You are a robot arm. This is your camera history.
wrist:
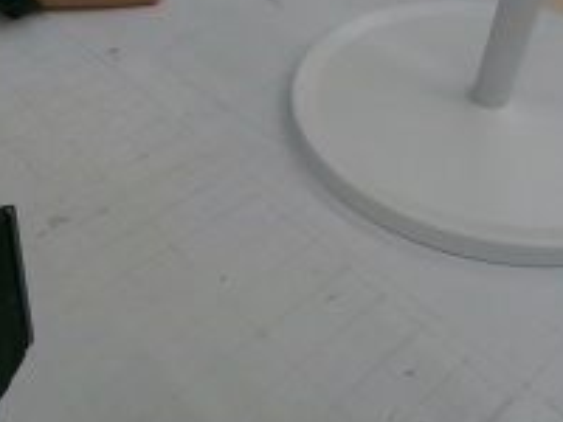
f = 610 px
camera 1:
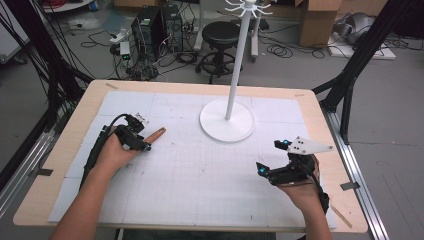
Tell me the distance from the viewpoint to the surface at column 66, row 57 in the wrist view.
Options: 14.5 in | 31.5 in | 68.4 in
14.5 in
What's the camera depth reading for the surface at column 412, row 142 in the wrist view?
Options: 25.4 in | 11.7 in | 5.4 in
11.7 in
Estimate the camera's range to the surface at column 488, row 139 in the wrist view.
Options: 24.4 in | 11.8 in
11.8 in
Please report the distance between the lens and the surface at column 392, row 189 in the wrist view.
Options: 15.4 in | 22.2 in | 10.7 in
10.7 in
